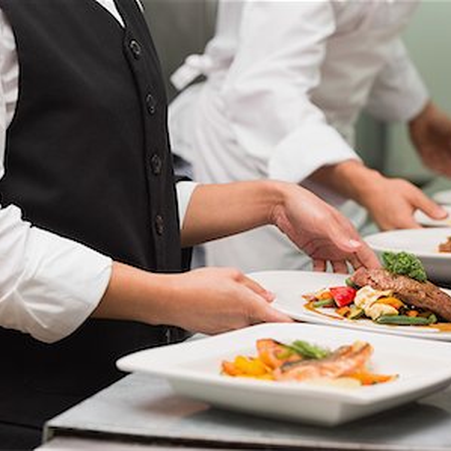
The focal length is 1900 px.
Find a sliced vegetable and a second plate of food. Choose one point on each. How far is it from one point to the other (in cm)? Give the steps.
Sliced vegetable: pixel (404, 320), depth ~ 181.2 cm
Second plate of food: pixel (391, 294), depth ~ 183.7 cm
Difference across the image ~ 2.6 cm
Depth difference = 183.7 - 181.2 = 2.5 cm
Straight-line distance = sqrt(difference across the image**2 + depth difference**2) = sqrt(2.6**2 + 2.5**2) = 3.6 cm
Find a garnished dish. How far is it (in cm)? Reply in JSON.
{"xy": [314, 359], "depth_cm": 158.3}
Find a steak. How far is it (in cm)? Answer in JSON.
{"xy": [411, 291], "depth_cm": 183.2}
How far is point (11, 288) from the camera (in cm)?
168.6
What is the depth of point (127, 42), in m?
1.890
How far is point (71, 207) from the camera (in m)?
1.823
